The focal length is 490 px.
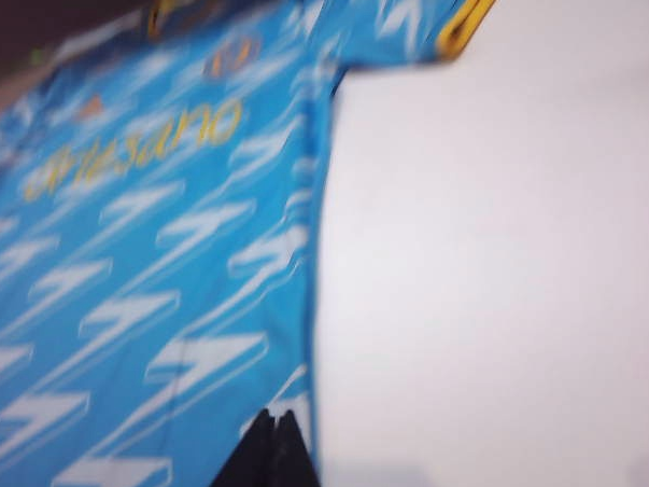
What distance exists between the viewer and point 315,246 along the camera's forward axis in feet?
1.108

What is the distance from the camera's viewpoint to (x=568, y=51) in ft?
1.184

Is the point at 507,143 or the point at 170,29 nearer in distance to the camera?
the point at 507,143

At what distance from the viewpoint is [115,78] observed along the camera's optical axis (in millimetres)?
612

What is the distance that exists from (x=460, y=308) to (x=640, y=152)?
0.144m

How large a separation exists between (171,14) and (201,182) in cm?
36.1

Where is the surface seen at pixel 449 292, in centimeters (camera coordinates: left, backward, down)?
(-7.2, -28.1, 2.8)

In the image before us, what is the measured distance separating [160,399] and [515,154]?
27.7cm

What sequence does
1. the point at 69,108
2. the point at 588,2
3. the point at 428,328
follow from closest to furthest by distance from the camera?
1. the point at 428,328
2. the point at 588,2
3. the point at 69,108

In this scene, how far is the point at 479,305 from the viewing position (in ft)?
0.885

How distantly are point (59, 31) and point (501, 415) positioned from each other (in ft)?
2.358

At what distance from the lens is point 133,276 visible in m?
0.386

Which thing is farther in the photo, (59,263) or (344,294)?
(59,263)

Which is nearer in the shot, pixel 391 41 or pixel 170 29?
pixel 391 41

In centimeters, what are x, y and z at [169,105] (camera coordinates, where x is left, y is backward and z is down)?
(16.5, -52.4, -14.8)

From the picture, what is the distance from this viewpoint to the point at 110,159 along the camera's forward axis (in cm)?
50.3

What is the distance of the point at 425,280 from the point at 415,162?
0.100 metres

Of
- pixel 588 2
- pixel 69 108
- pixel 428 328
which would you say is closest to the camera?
pixel 428 328

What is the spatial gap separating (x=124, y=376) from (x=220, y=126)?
9.56 inches

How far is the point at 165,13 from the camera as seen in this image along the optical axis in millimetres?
665

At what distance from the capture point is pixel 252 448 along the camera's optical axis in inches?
3.34

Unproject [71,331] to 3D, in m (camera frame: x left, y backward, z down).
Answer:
(0.193, -0.377, 0.067)

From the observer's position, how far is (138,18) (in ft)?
2.218
